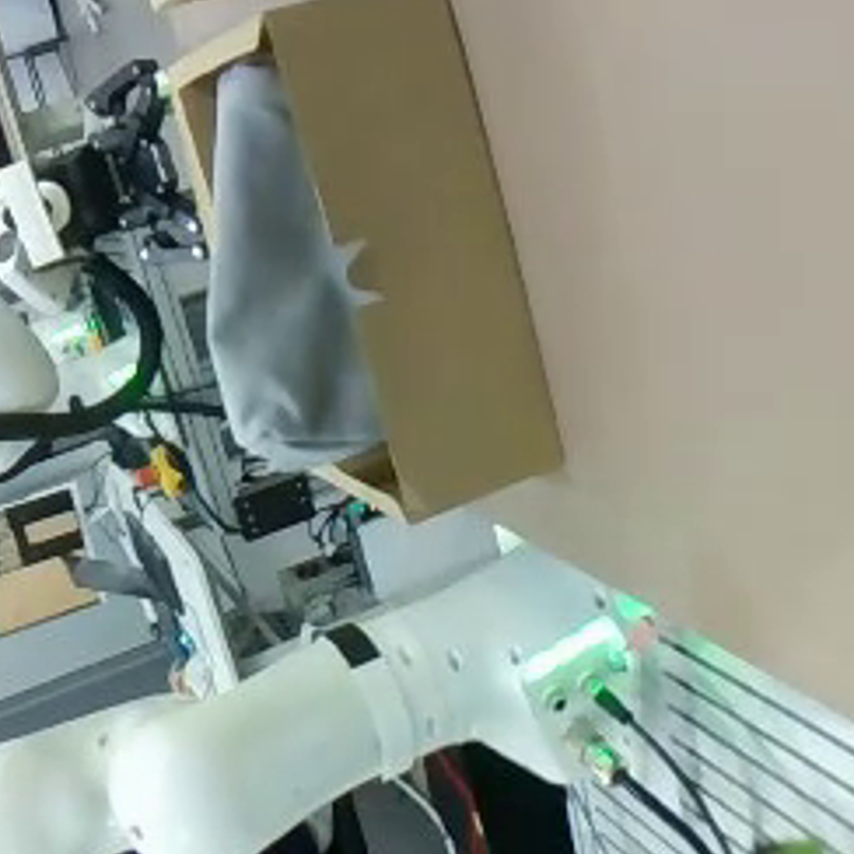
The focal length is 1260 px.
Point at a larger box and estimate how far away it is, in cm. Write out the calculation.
Location: (376, 68)
Edge pixels: (298, 8), (429, 513)
Apparent size = sqrt((429 - 298)^2 + (513 - 8)^2) = 522 px
True size: about 23.4 cm
Depth = focal length * true size / apparent size = 1260 * 23.4 / 522 = 56.5 cm
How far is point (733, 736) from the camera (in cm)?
81.8
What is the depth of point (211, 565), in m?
2.507
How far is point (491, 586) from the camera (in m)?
0.912
